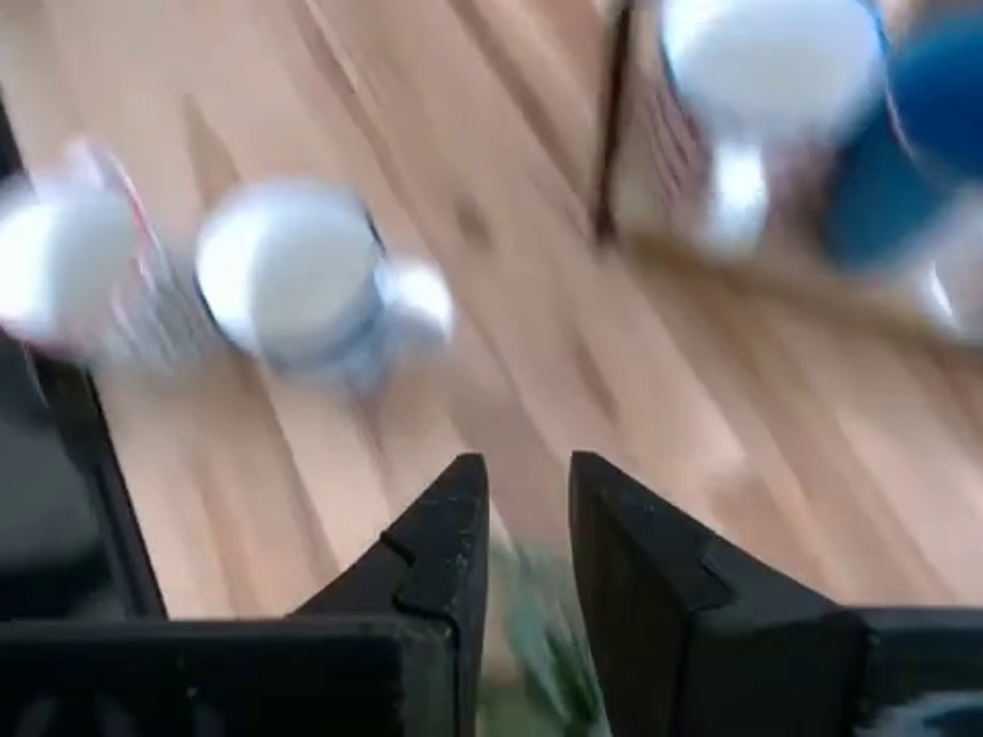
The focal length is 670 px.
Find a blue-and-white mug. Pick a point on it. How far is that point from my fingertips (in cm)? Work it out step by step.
Where the fingertips would meet: at (534, 482), depth ≈ 10.9 cm
Blue-and-white mug: at (325, 304), depth ≈ 28.7 cm
Forward = object depth - fingertip depth = 28.7 - 10.9 = 17.8 cm
Right of the fingertips ≈ -7.2 cm
Down from the fingertips ≈ -4.6 cm
Total distance = √(forward² + right² + down²) = √(17.8² + (-7.2)² + (-4.6)²) = 19.7 cm
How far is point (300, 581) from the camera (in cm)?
35.7
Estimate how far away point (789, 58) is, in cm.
25.6
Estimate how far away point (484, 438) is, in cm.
37.2
